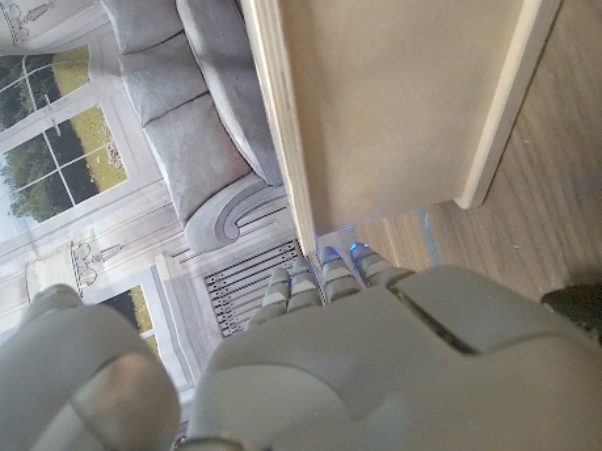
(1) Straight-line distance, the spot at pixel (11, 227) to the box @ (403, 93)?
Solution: around 73.4 cm
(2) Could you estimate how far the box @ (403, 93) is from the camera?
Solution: around 13.8 cm
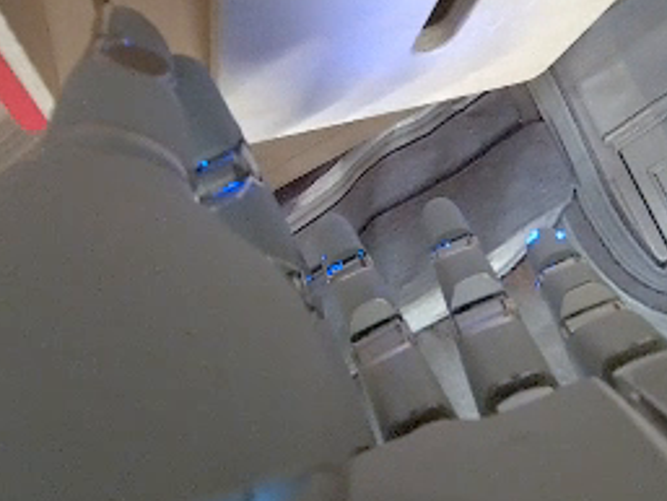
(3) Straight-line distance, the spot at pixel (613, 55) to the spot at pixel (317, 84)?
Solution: around 40.3 cm
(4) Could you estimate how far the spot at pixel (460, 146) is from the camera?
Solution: around 56.9 cm
